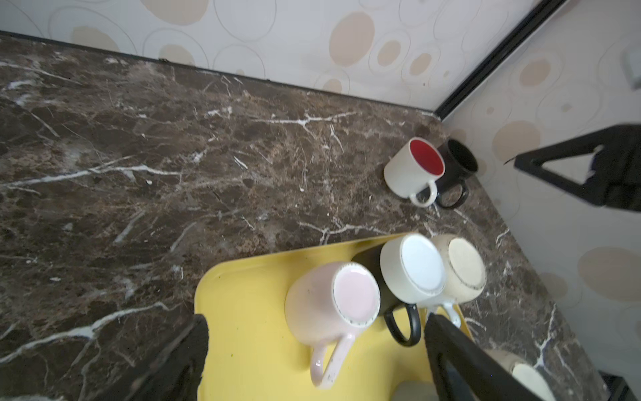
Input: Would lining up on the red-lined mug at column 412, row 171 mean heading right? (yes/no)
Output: yes
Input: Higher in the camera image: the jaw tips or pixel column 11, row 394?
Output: In the camera image, the jaw tips appear higher than pixel column 11, row 394.
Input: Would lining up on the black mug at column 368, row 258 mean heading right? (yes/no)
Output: yes
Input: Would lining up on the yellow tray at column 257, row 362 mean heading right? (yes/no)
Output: no
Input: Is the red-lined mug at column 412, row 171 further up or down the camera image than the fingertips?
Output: In the camera image, the red-lined mug at column 412, row 171 appears further up.
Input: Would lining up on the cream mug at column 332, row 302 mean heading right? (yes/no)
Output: yes
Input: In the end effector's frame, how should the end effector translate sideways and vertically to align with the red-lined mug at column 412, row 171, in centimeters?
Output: It's 18 cm to the right and 5 cm down.
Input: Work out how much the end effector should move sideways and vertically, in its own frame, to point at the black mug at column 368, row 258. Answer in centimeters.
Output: In gripper coordinates, pointing the fingers straight at the black mug at column 368, row 258 calls for a shift of 7 cm to the right and 11 cm down.
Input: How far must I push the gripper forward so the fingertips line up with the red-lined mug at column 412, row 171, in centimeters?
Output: 32 cm more.
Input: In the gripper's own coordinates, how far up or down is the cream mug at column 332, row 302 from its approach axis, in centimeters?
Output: The gripper's vertical error to the cream mug at column 332, row 302, expressed in its own frame, is 7 cm down.
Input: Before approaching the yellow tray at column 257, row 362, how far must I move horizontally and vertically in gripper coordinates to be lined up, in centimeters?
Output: To center the yellow tray at column 257, row 362 on the tool axis, the gripper moves 6 cm to the left and 16 cm down.
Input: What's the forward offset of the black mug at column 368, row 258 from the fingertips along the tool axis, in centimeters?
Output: Approx. 18 cm.
